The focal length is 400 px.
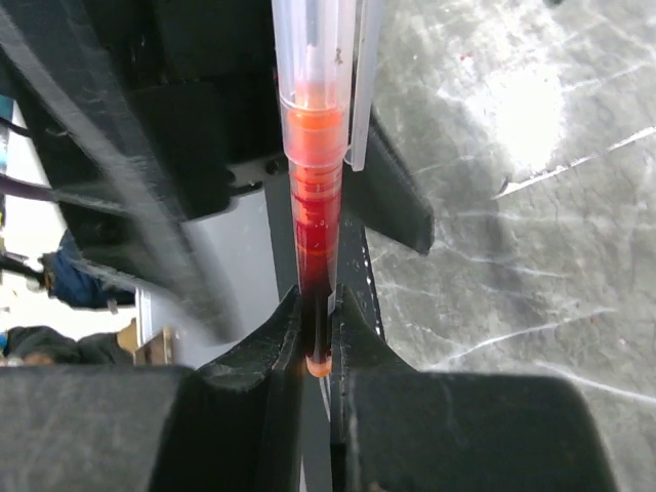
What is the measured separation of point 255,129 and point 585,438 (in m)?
0.154

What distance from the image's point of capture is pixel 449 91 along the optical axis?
27.1 centimetres

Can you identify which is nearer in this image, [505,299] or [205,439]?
[205,439]

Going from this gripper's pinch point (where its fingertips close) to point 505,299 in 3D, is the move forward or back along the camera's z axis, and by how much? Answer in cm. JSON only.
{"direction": "forward", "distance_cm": 8.4}

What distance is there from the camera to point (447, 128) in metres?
0.270

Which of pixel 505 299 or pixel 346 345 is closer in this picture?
pixel 346 345

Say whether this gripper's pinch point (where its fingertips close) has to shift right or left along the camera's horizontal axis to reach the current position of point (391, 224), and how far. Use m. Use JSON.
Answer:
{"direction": "right", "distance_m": 0.023}

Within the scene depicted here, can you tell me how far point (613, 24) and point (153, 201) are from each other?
0.235 meters

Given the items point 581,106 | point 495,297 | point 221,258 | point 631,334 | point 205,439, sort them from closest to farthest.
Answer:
1. point 205,439
2. point 631,334
3. point 581,106
4. point 495,297
5. point 221,258

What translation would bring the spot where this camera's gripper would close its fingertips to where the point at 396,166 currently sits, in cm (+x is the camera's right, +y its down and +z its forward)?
(2.4, -4.2, -2.7)

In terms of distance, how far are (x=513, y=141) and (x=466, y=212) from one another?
0.049 metres

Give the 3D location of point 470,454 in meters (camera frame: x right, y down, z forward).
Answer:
(0.010, 0.016, 0.030)

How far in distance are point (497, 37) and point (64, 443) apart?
0.287 m

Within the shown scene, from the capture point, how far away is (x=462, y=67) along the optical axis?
0.264 m

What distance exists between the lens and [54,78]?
9.4 centimetres

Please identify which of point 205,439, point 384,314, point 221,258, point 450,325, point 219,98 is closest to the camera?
point 205,439

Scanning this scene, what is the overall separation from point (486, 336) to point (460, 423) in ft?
0.749

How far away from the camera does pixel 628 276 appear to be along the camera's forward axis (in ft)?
0.623

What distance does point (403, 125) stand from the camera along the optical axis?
299mm

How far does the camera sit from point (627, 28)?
0.197 meters

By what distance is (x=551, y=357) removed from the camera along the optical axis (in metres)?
0.213

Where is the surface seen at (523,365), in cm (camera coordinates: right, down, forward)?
(10.5, 6.8, 22.3)

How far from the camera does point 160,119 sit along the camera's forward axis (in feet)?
0.449

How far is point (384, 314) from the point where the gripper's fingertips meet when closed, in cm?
16.0

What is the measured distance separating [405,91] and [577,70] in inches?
4.64

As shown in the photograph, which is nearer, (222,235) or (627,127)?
(627,127)

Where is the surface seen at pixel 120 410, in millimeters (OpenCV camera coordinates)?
(-17, 13, 32)
